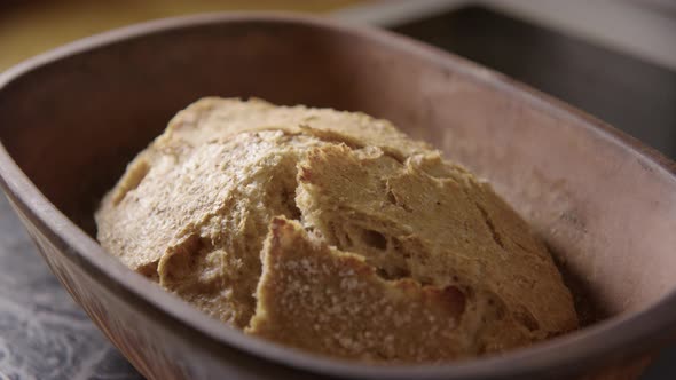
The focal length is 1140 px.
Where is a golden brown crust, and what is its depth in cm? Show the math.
Position in the image: (336, 232)
Endpoints: (119, 181), (570, 301)
Span in the image = √((570 - 119)² + (301 - 181)²) = 467 px
True span ≈ 20.0 cm
Depth = focal length × true span / span in the image = 1140 × 20.0 / 467 = 48.8 cm
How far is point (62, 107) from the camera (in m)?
0.60
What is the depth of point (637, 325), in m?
0.40
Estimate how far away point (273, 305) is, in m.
0.44
